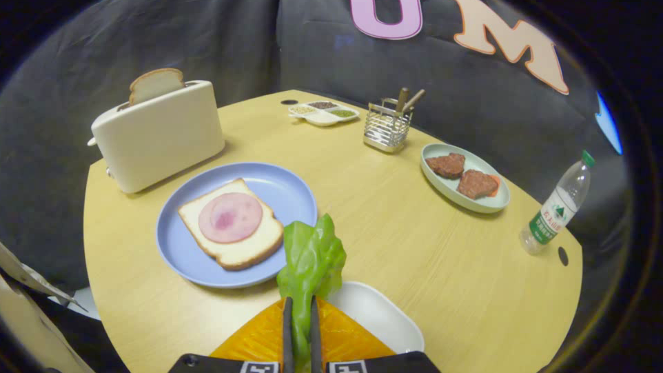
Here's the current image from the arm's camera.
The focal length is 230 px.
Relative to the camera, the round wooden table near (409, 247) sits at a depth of 281 mm.
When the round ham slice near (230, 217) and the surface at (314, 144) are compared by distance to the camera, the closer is the round ham slice near (230, 217).
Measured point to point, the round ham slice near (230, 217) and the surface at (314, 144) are 273 mm apart.
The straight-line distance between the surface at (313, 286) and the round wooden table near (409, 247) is 192 mm.
